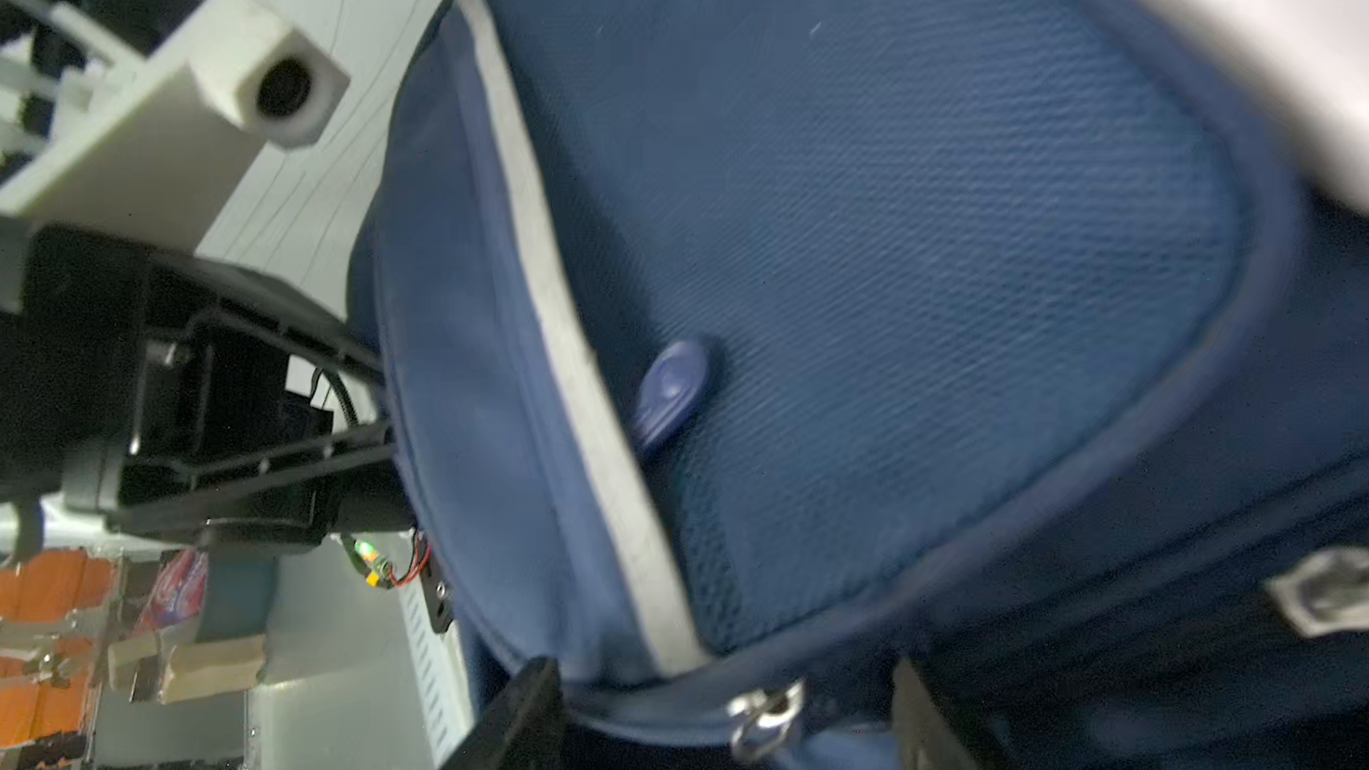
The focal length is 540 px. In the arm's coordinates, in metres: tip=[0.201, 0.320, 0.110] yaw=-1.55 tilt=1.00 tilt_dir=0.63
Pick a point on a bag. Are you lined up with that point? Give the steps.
Bag: pixel (845, 150)
Going straight down, the gripper lands at: (706, 688)
Error right in the picture ≈ 0.036 m
Error up in the picture ≈ 0.084 m
Picture right, in the arm's axes = (cos(yaw), sin(yaw)) = (cos(-1.55), sin(-1.55)) = (0.021, -1.000)
Picture up, in the arm's axes = (-sin(yaw), cos(yaw)) = (1.000, 0.021)
Move = error right × picture right + error up × picture up = 0.036 × (0.021, -1.000) + 0.084 × (1.000, 0.021) = (0.085, -0.034) m
Goal = tip + move = (0.201, 0.320) + (0.085, -0.034) = (0.286, 0.286) m
Length of the move = √(0.085² + (-0.034)²) = 0.092 m
Lined up (within 0.02 m)? 0.092 ≥ 0.02, so no
